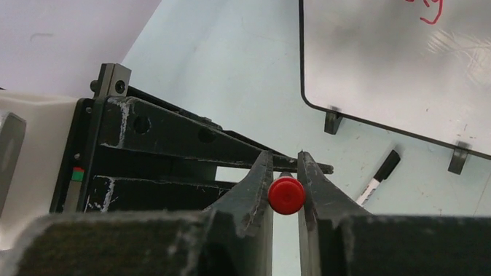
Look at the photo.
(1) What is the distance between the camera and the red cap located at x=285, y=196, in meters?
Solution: roughly 0.097 m
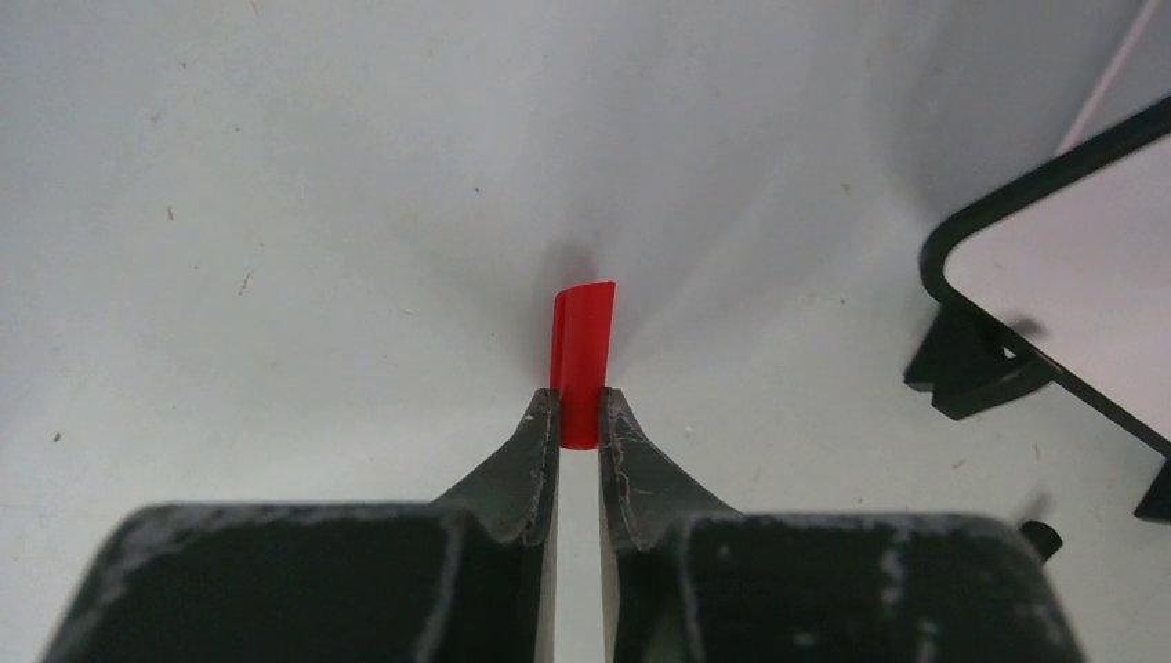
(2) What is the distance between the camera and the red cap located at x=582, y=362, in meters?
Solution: roughly 0.145 m
